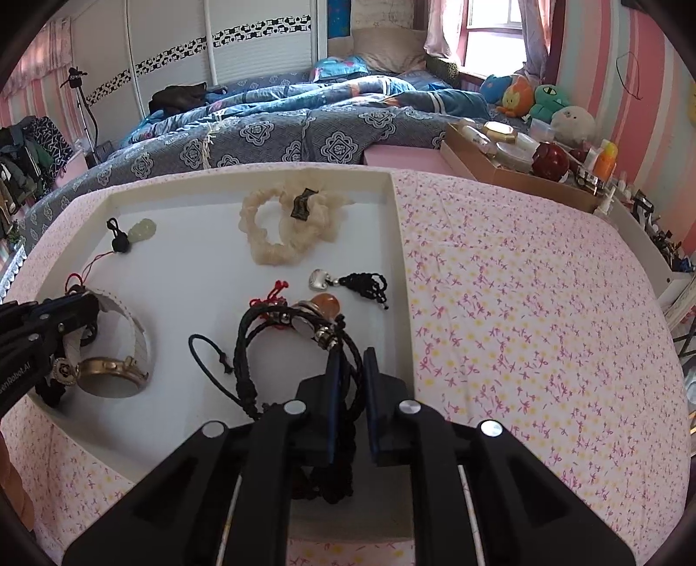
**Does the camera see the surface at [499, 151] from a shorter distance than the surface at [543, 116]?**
Yes.

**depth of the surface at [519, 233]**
218 mm.

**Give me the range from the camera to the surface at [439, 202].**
241 mm.

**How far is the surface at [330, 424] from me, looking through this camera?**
74 mm.

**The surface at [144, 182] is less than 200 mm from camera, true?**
No.

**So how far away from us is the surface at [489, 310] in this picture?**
165 mm.

